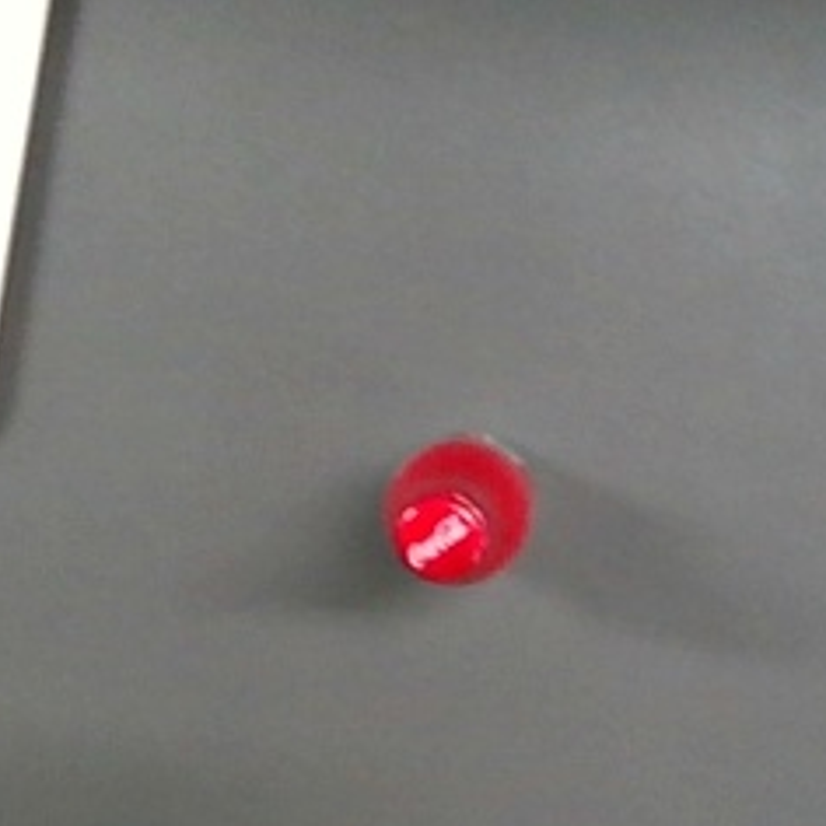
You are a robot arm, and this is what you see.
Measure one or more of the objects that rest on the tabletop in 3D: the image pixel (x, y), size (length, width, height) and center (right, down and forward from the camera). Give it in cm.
- red bottle: [460, 509], [4.8, 4.6, 13.2], [1.9, 3.3, 52.0] cm

